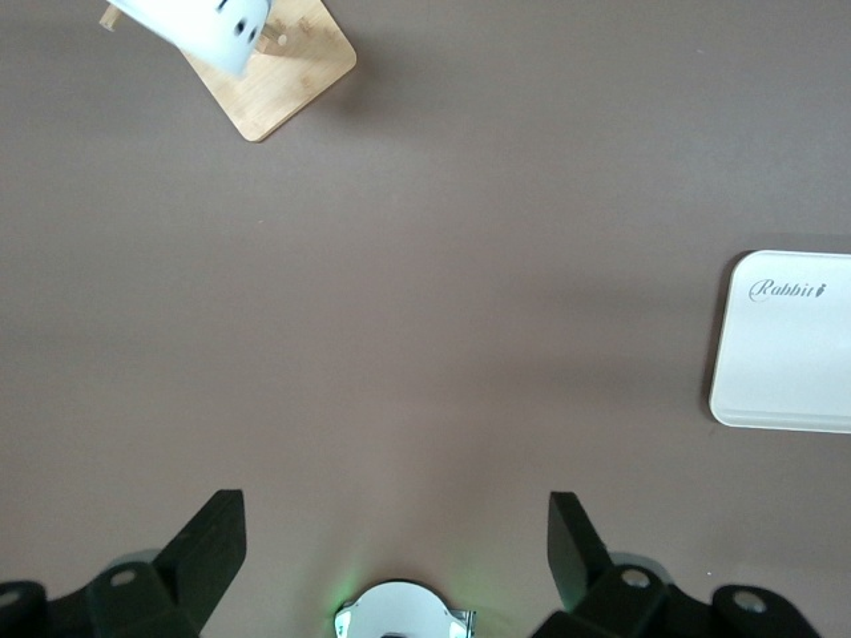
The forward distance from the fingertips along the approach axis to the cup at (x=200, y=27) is 0.17 metres.
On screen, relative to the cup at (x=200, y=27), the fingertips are lower.
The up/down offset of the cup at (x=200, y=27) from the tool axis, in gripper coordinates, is 0.23 metres up.
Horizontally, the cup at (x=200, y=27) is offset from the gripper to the left.
